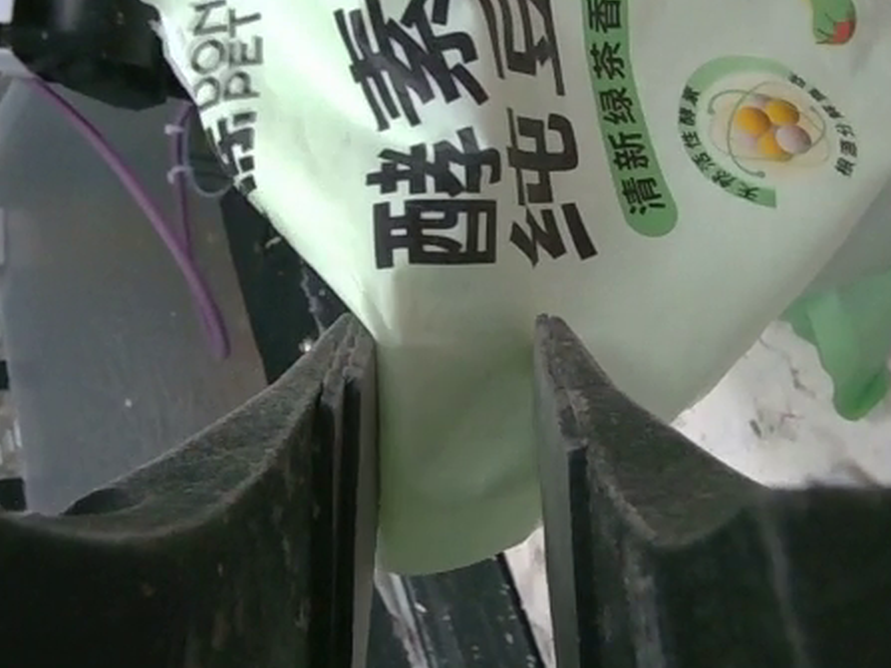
Question for the scene: gripper goes 0.09 meters ahead in its facing direction — is the bag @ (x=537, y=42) still beyond it? (yes/no)
Answer: no
Gripper aimed at the bag, within 0.048 meters? (yes/no)
Answer: yes
